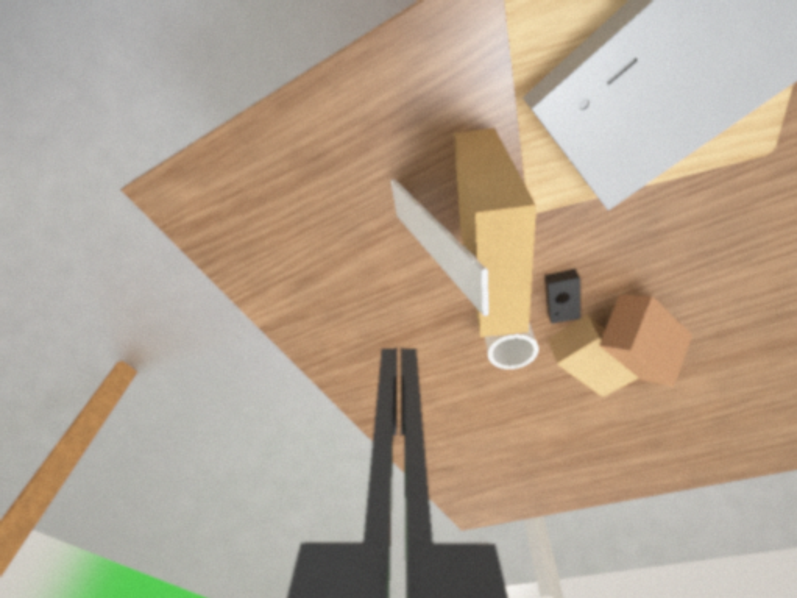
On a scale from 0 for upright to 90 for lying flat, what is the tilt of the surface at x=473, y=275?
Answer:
roughly 22°
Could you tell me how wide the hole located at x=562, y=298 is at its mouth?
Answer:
roughly 20 mm
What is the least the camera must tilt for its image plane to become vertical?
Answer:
roughly 51°
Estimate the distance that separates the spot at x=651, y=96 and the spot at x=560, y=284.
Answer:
roughly 233 mm
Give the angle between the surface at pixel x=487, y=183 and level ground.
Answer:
roughly 90°
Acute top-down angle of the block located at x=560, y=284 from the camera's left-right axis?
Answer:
roughly 74°
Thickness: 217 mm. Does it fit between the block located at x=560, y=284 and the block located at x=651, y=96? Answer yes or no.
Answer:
no
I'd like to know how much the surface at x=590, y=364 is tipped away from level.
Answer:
roughly 0°
